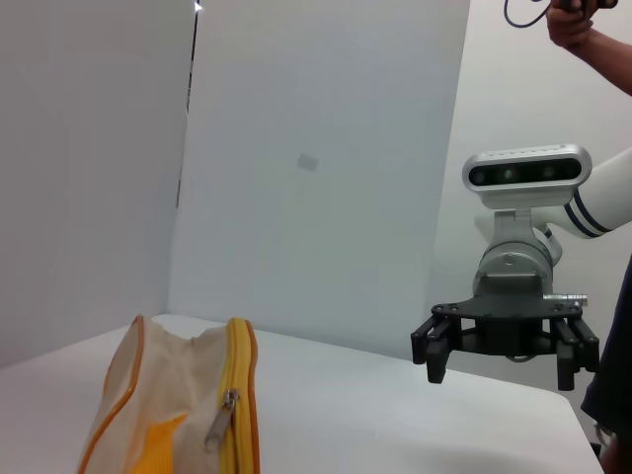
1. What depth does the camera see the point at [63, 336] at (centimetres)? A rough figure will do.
73 centimetres
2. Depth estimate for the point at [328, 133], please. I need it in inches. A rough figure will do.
36 inches
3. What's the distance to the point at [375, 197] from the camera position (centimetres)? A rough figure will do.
90 centimetres
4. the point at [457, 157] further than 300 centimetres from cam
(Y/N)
N
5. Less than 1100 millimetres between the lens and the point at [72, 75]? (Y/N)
Y
